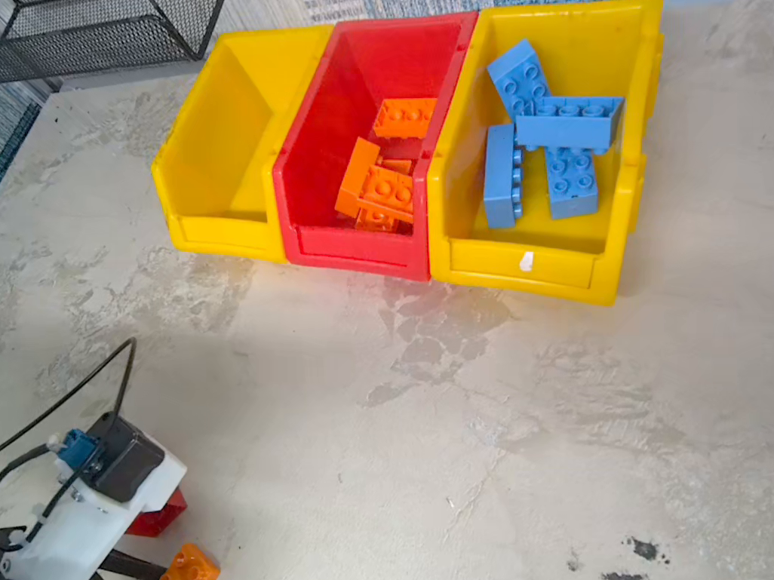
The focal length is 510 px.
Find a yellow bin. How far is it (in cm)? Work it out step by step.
Pixel: (597, 41)
Edges: (518, 288), (563, 5)
Size in the image = √((563 - 518)² + (288 - 5)²) = 287 px
Actual size ≈ 18.0 cm
Distance = focal length · actual size / size in the image = 510 · 18.0 / 287 = 32.0 cm
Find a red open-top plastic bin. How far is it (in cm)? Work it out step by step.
Pixel: (400, 57)
Edges: (342, 268), (388, 20)
Size in the image = √((388 - 342)² + (268 - 20)²) = 252 px
Actual size ≈ 18.3 cm
Distance = focal length · actual size / size in the image = 510 · 18.3 / 252 = 37.0 cm
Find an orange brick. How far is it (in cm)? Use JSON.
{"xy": [405, 117], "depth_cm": 43.6}
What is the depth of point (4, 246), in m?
0.575
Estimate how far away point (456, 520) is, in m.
0.313
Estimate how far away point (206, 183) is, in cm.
45.0
